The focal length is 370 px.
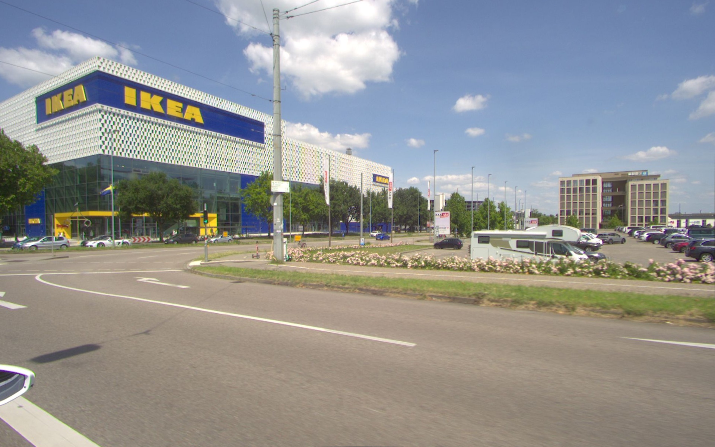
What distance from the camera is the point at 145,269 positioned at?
1770 centimetres

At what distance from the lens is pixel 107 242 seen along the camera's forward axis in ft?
134

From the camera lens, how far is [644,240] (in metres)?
55.6

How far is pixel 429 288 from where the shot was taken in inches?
350

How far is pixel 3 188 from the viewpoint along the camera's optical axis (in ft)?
163

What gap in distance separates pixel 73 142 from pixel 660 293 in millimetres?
91697

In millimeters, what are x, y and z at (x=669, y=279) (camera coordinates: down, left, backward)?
(1310, -8583, -10075)

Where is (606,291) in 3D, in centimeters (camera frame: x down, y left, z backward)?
(134, -563, -828)

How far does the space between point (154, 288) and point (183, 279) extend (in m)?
2.16

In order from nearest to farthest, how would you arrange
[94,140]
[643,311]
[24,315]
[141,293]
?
[643,311] → [24,315] → [141,293] → [94,140]

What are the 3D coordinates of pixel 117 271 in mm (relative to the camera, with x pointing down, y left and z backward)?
(1770, 10672, -16202)

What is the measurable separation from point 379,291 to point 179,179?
206ft

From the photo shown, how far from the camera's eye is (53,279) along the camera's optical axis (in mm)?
13051

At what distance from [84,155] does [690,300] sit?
287ft

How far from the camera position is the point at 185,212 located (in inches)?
2341

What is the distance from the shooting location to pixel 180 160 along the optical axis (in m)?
79.6

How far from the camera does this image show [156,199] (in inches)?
2213

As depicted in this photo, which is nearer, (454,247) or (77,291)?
(77,291)

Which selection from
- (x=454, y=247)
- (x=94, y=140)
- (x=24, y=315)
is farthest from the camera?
(x=94, y=140)

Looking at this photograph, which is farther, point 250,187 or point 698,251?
point 250,187

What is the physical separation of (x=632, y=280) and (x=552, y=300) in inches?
204

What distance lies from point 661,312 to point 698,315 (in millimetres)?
467
